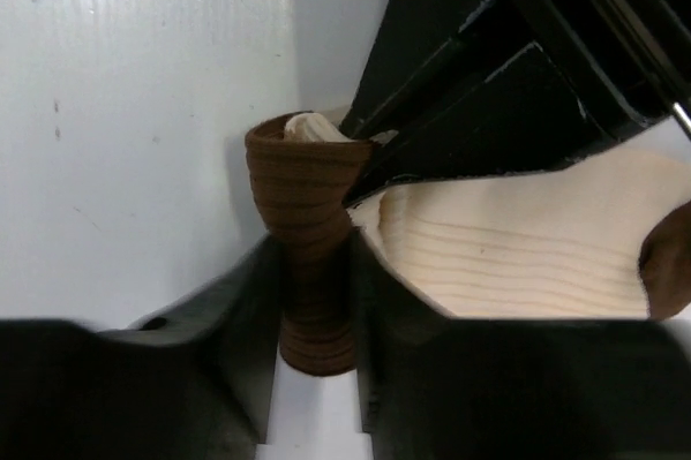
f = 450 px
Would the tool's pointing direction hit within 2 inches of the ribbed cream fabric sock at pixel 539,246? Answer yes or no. No.
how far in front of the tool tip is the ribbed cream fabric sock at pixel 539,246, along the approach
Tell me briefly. Close to 0.5 inches.
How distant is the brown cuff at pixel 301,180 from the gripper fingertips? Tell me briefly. Estimated at 1.3 inches.
